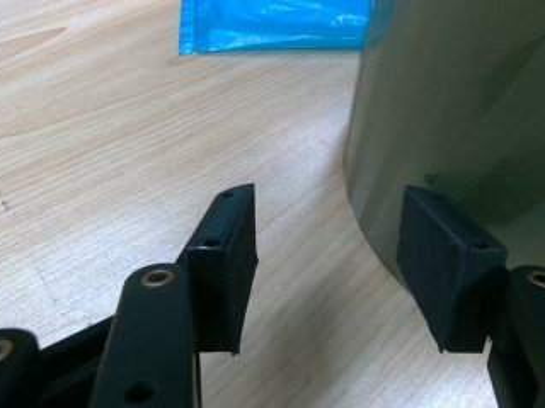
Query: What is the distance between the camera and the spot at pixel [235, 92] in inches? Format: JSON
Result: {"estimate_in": 7.6}
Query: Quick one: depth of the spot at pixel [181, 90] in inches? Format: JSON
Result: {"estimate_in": 7.6}
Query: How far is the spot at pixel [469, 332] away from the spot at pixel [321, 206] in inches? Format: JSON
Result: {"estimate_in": 3.8}
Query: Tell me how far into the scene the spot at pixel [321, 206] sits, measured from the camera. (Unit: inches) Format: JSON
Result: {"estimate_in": 6.5}
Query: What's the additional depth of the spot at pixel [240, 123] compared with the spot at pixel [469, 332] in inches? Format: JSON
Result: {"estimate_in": 4.4}
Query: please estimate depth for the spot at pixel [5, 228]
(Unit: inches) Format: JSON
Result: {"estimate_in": 6.2}
